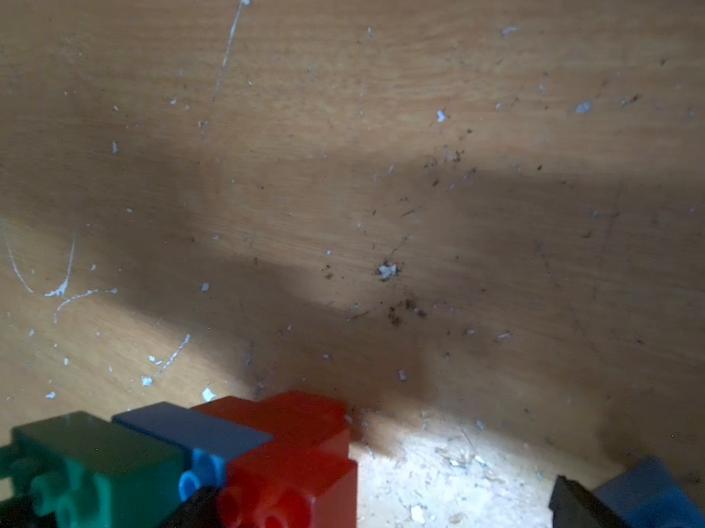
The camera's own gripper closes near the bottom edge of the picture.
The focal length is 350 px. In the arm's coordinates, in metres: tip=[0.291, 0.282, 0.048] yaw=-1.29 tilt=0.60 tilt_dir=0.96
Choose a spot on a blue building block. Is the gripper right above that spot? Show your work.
Blue building block: at (645, 496)
Spot straight below the gripper: (422, 446)
Error right in the picture ≈ 0.067 m
Error up in the picture ≈ 0.004 m
Picture right, in the arm's axes = (cos(yaw), sin(yaw)) = (cos(-1.29), sin(-1.29)) = (0.277, -0.961)
Picture up, in the arm's axes = (-sin(yaw), cos(yaw)) = (0.961, 0.277)
Move = error right * picture right + error up * picture up = 0.067 * (0.277, -0.961) + 0.004 * (0.961, 0.277) = (0.022, -0.063) m
Target = tip + move = (0.291, 0.282) + (0.022, -0.063) = (0.313, 0.219) m
Length of the move = sqrt(0.022^2 + (-0.063)^2) = 0.067 m
Lined up (within 0.02 m)? 0.067 >= 0.02, so no
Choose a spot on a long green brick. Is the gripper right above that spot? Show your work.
Long green brick: at (99, 474)
Spot straight below the gripper: (422, 446)
Error right in the picture ≈ -0.058 m
Error up in the picture ≈ 0.013 m, ignoring height (the point only appears below the landing spot because of the viewpoint)
Picture right, in the arm's axes = (cos(yaw), sin(yaw)) = (cos(-1.29), sin(-1.29)) = (0.277, -0.961)
Picture up, in the arm's axes = (-sin(yaw), cos(yaw)) = (0.961, 0.277)
Move = error right * picture right + error up * picture up = -0.058 * (0.277, -0.961) + 0.013 * (0.961, 0.277) = (-0.004, 0.059) m
Target = tip + move = (0.291, 0.282) + (-0.004, 0.059) = (0.287, 0.341) m
Length of the move = sqrt((-0.004)^2 + 0.059^2) = 0.059 m
Lined up (within 0.02 m)? 0.059 >= 0.02, so no
